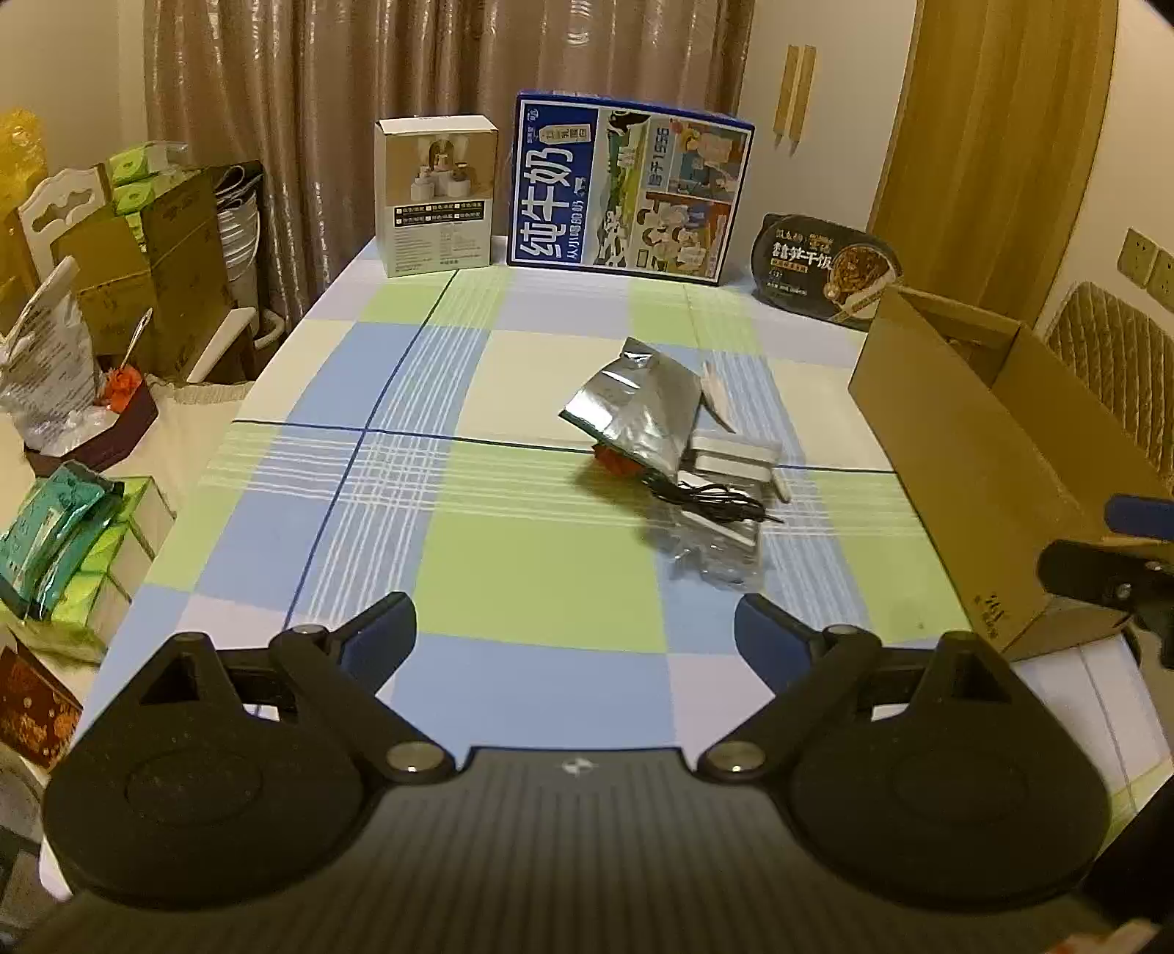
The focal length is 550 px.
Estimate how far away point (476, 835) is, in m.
0.047
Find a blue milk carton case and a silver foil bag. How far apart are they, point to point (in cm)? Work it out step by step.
Blue milk carton case: at (617, 187), depth ≈ 59.3 cm
Silver foil bag: at (642, 402), depth ≈ 37.0 cm
Difference in the image plane ≈ 28.9 cm
Depth difference = 59.3 - 37.0 = 22.3 cm
Distance = sqrt(difference in the image plane^2 + depth difference^2) = sqrt(28.9^2 + 22.3^2) = 36.5 cm
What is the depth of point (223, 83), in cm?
107.3
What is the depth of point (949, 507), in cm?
35.5
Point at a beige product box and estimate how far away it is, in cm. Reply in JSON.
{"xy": [434, 164], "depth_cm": 53.6}
